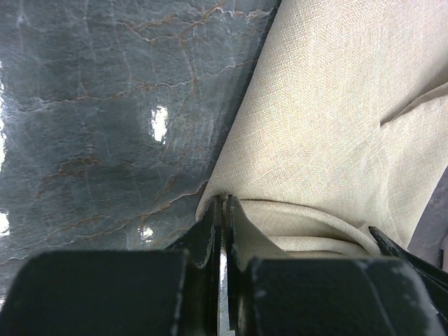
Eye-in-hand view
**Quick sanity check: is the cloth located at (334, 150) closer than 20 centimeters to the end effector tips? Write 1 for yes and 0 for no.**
1

